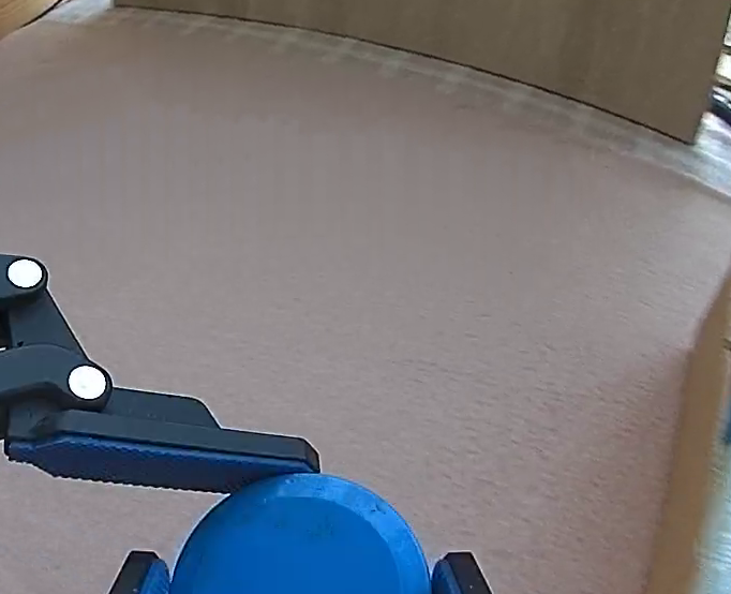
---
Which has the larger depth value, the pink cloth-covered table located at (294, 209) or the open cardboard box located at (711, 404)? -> pink cloth-covered table
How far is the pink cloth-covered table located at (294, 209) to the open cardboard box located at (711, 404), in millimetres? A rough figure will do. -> 233
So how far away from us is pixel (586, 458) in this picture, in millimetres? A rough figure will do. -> 257
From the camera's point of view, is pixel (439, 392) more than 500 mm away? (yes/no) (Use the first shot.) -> no
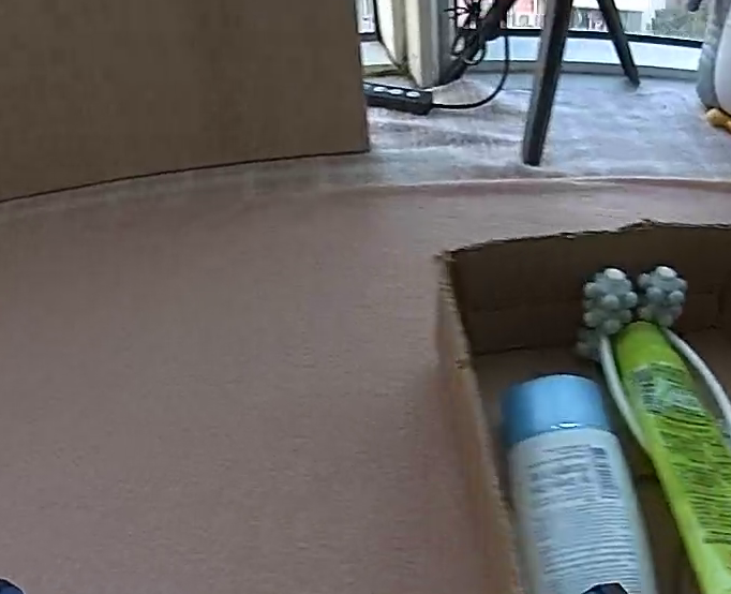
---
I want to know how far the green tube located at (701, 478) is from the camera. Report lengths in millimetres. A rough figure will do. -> 207
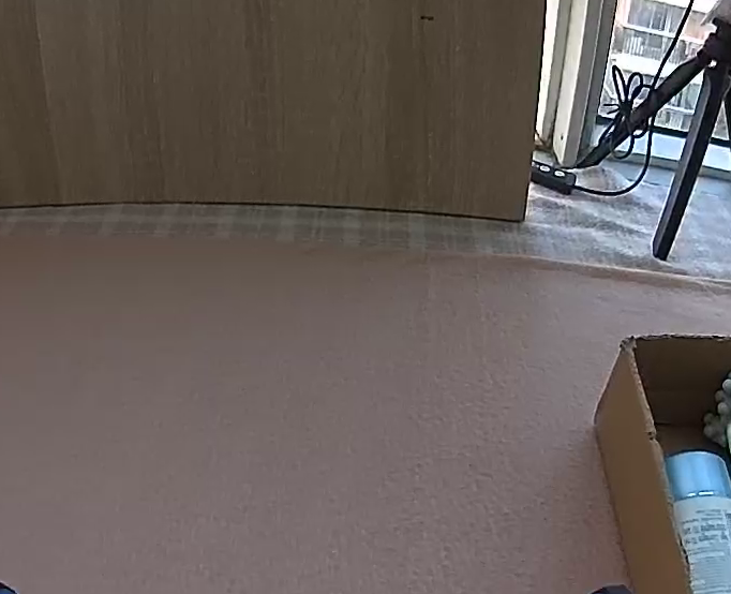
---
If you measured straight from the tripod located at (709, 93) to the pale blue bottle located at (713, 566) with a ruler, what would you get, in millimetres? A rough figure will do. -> 361
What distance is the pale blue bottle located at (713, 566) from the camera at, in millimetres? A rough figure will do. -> 243
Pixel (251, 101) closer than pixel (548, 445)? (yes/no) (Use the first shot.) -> no
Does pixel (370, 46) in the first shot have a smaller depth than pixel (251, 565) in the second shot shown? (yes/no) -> no
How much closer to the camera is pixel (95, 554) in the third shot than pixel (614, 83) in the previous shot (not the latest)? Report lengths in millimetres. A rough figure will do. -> 258
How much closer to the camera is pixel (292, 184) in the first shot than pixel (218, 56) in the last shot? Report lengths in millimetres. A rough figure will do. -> 80
